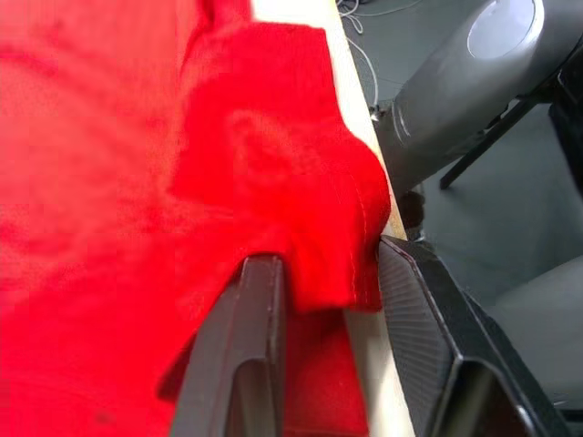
In the real scene, the surface at x=354, y=305 and the surface at x=349, y=261 are separated by 1.1 centimetres, point to point.
The distance between the lens and the surface at x=486, y=15 is 28.2 centimetres.
Between the surface at x=354, y=305 and the surface at x=364, y=128, the more distant from the lens is the surface at x=364, y=128.
Between the surface at x=335, y=157 and the surface at x=114, y=76, the distance is 12.7 centimetres.
The distance between the lens and the surface at x=230, y=217 is 10.4 centimetres.
